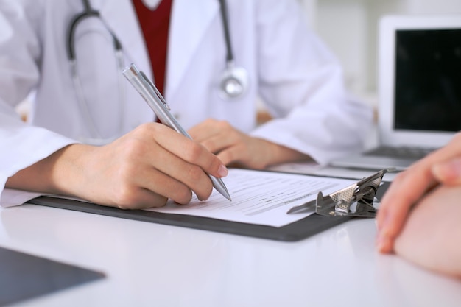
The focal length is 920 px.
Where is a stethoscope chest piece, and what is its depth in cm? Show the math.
Position in the image: (233, 82)
Edge pixels: (227, 99), (239, 67)
Apparent size = √((239 − 227)² + (99 − 67)²) = 34 px
Real size ≈ 4.7 cm
Depth = focal length × real size / apparent size = 920 × 4.7 / 34 = 127.2 cm
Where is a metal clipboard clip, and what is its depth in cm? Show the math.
Position in the image: (347, 199)
Edge pixels: (287, 213), (395, 170)
Apparent size = √((395 − 287)² + (213 − 170)²) = 116 px
Real size ≈ 8.8 cm
Depth = focal length × real size / apparent size = 920 × 8.8 / 116 = 69.8 cm
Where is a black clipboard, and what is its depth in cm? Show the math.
Position in the image: (210, 223)
Edge pixels: (28, 202), (378, 196)
Apparent size = √((378 − 28)² + (202 − 196)²) = 350 px
Real size ≈ 25.3 cm
Depth = focal length × real size / apparent size = 920 × 25.3 / 350 = 66.5 cm
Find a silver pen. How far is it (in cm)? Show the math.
Position in the image: (163, 111)
Edge pixels: (129, 67), (230, 199)
Apparent size = √((230 − 129)² + (199 − 67)²) = 166 px
Real size ≈ 13.2 cm
Depth = focal length × real size / apparent size = 920 × 13.2 / 166 = 73.2 cm
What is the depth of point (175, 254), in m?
0.61
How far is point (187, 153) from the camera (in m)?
0.72
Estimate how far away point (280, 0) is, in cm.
131.6
